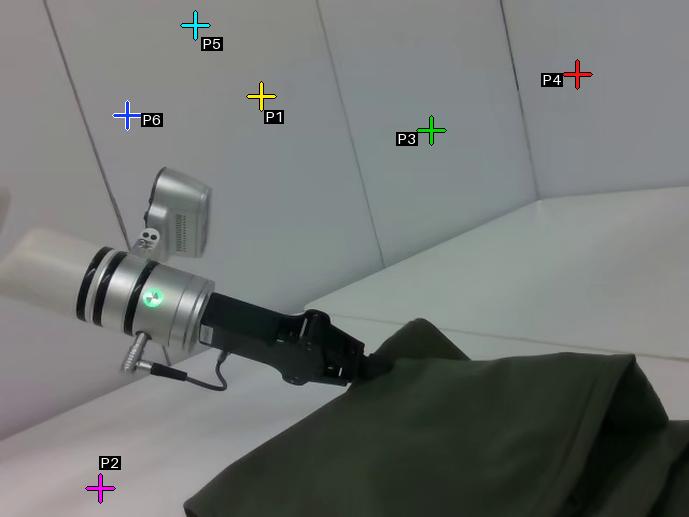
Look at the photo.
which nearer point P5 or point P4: Point P5
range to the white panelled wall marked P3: 1139 millimeters
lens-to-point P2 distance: 552 millimeters
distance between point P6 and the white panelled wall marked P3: 525 millimeters
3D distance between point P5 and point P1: 127 millimeters
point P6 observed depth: 829 millimeters
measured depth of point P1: 941 millimeters
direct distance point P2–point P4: 995 millimeters
